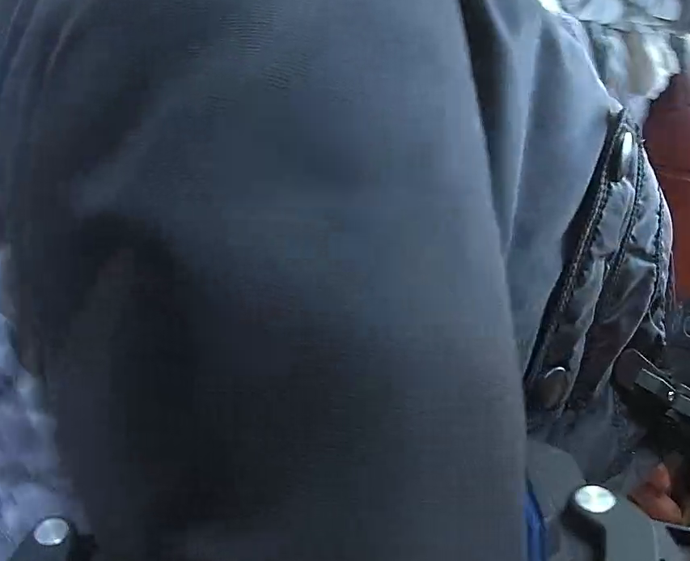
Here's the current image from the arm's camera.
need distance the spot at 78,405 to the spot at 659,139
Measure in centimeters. 140.4 cm
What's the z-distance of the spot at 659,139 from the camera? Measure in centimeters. 109.6 cm
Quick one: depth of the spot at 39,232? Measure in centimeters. 7.4 cm
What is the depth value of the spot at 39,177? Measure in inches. 2.9 in
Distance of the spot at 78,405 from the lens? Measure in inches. 2.7 in
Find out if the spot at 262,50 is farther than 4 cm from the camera yes
